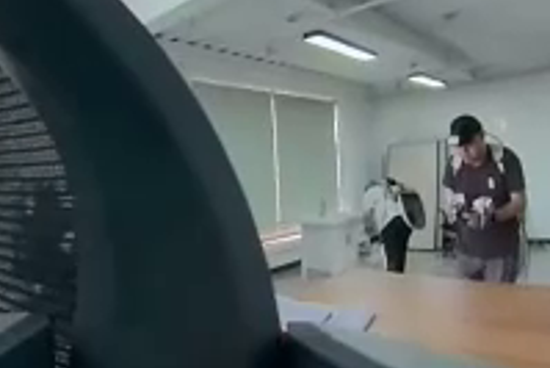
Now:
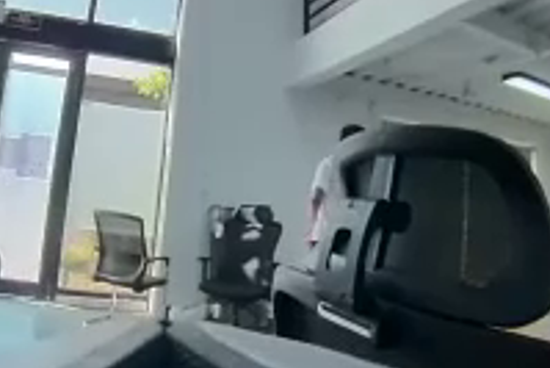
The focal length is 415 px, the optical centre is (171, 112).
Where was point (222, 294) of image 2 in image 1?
[39, 275]
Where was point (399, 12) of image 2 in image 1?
out of view
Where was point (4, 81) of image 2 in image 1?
out of view
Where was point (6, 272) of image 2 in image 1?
out of view
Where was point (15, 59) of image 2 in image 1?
out of view
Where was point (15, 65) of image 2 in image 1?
out of view
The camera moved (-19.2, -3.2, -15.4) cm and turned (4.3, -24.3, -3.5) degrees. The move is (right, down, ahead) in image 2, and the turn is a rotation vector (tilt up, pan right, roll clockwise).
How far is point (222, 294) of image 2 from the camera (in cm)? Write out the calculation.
In image 1: (39, 275)
Lens distortion: too large to triangulate
Depth by eye ~ 299.6 cm
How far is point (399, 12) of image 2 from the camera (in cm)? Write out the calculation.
In image 1: out of view, so can't triangulate
Depth by eye ~ 275.8 cm
